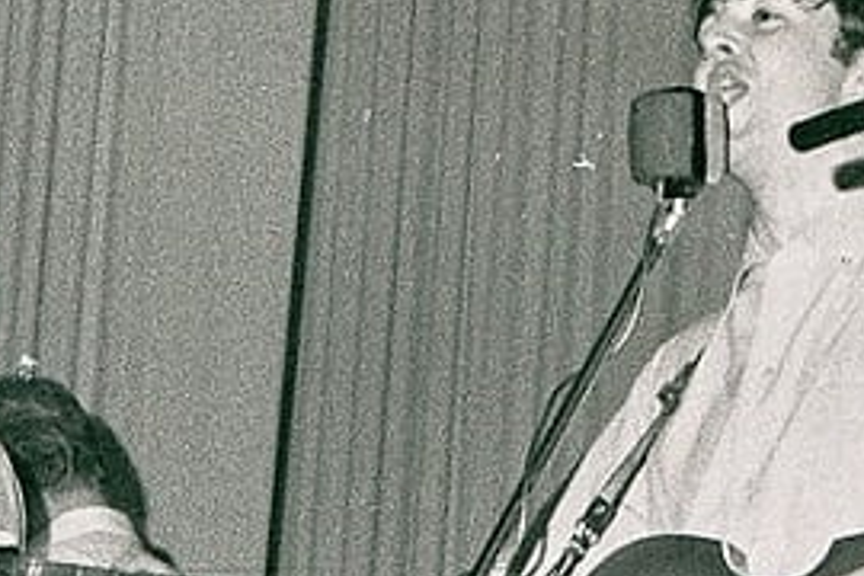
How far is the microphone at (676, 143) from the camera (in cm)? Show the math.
Edges: (676, 85), (676, 200)
Physical size across the view ≈ 14.2 cm
Apparent size = 200 − 85 = 115 px
Focal length ≈ 2770 px
Distance = focal length × physical size / apparent size = 2770 × 14.2 / 115 = 342.0 cm
